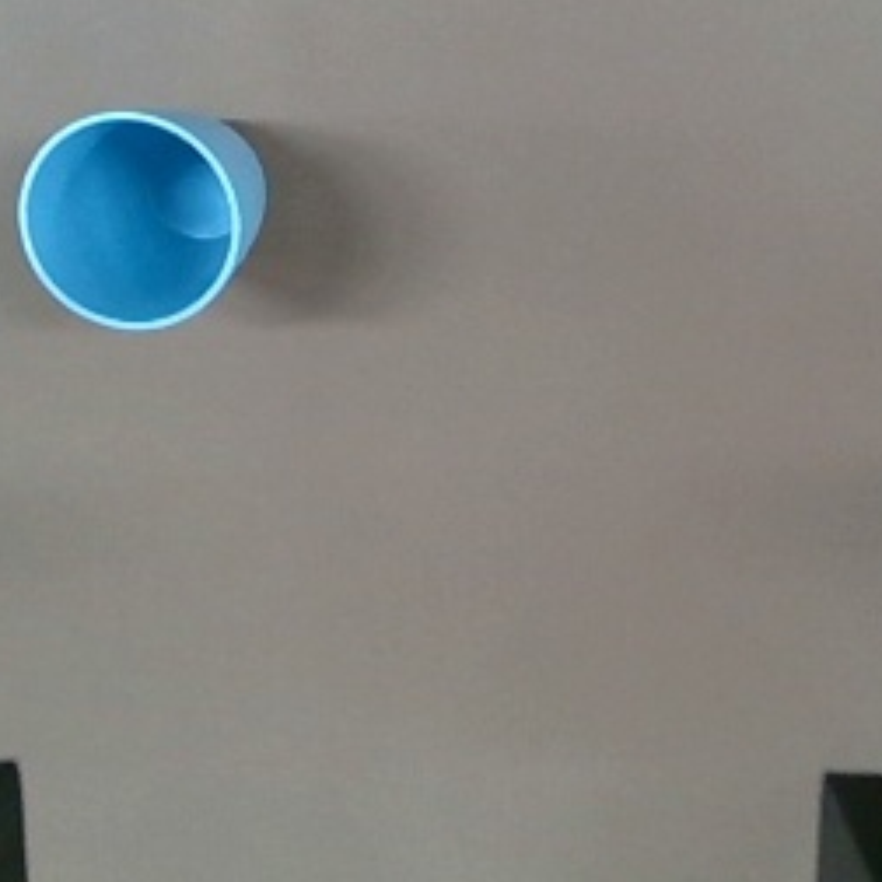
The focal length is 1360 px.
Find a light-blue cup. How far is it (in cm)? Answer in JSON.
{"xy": [145, 197], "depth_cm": 57.3}
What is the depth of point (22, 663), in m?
0.630
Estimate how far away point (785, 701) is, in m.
0.625
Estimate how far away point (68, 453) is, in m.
0.607
